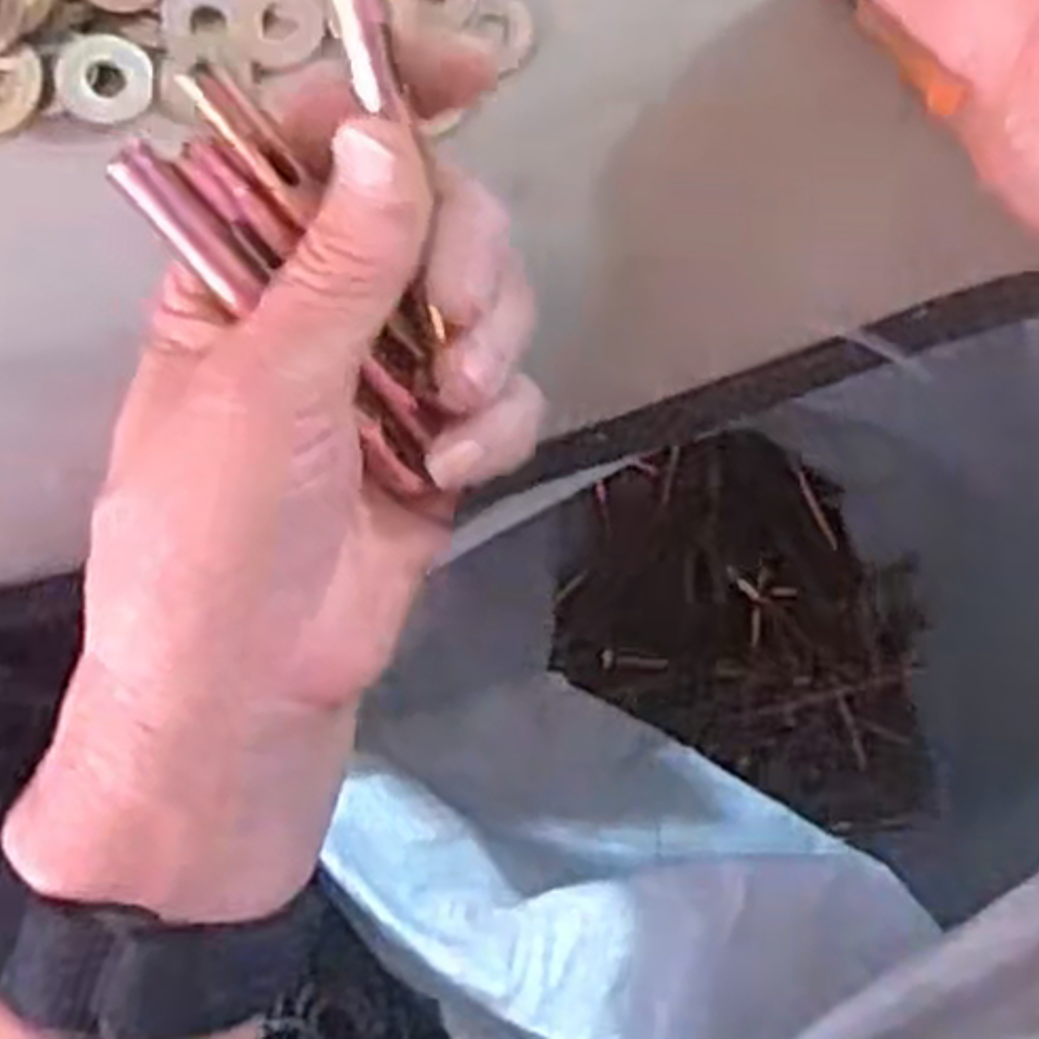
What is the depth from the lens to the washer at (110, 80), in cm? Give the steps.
Edge pixels: (53, 80), (155, 80)
Physical size parallel to the image plane: about 2.4 cm
Size in the image = 155 - 53 = 102 px
Focal length: about 1450 px
Depth = focal length * physical size / size in the image = 1450 * 2.4 / 102 = 34.1 cm
